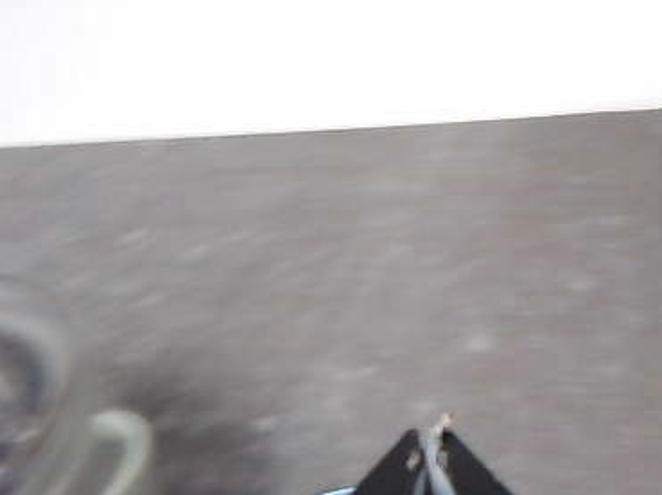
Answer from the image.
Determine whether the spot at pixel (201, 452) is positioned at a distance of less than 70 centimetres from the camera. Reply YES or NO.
YES
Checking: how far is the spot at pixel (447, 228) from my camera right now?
64.0 centimetres
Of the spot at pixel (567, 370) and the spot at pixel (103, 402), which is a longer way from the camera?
the spot at pixel (567, 370)
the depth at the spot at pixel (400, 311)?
56.4 centimetres
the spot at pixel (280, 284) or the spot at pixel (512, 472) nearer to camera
the spot at pixel (512, 472)
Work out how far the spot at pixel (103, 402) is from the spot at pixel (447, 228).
34.0 centimetres
